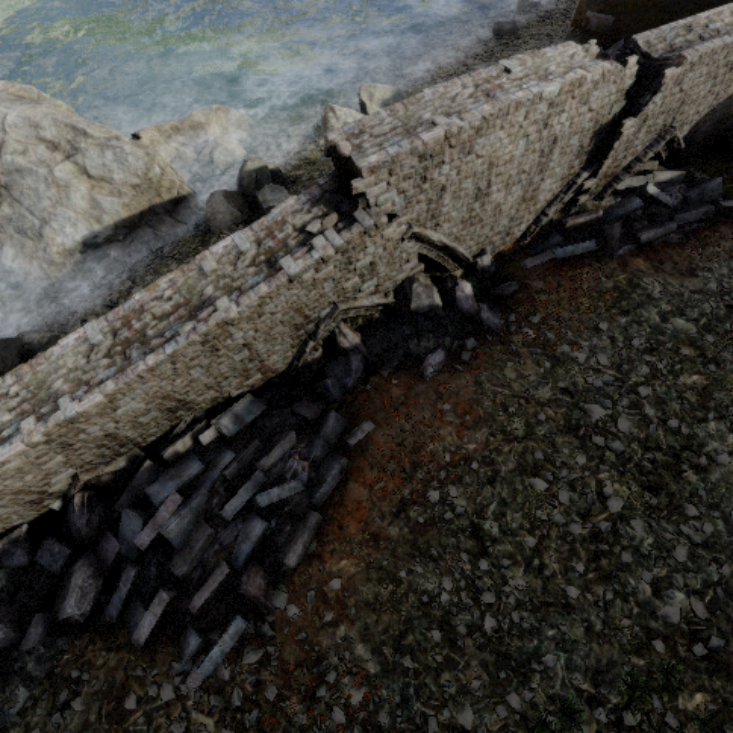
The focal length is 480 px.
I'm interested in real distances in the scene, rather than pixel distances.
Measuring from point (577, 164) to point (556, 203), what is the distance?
0.65 meters

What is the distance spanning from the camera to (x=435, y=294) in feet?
24.0

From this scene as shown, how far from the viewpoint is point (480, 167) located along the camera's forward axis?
6357 millimetres

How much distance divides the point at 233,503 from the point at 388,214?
4.26 metres

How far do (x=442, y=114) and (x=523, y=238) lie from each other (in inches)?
126

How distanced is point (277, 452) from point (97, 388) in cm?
236

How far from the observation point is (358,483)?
657cm

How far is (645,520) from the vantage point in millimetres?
6319

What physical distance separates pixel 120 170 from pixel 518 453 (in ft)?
31.0

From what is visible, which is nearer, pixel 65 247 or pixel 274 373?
pixel 274 373

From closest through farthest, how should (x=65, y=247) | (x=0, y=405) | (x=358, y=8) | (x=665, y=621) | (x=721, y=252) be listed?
(x=0, y=405), (x=665, y=621), (x=721, y=252), (x=65, y=247), (x=358, y=8)

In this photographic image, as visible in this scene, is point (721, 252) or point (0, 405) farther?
point (721, 252)

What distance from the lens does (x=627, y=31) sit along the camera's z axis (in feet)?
37.1

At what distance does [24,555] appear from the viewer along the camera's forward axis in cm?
598

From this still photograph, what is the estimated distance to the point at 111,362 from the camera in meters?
5.42

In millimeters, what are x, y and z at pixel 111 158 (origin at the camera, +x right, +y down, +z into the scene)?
(-5380, -4394, 9639)

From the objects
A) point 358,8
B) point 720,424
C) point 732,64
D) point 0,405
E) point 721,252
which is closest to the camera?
point 0,405

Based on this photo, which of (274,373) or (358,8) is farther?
(358,8)

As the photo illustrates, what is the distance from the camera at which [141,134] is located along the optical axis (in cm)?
1148

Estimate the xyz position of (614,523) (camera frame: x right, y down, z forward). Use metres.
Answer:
(3.02, 1.90, 6.29)

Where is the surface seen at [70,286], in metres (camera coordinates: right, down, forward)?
(-6.45, -1.74, 10.08)

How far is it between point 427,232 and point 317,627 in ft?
16.7

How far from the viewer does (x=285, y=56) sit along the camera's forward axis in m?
16.8
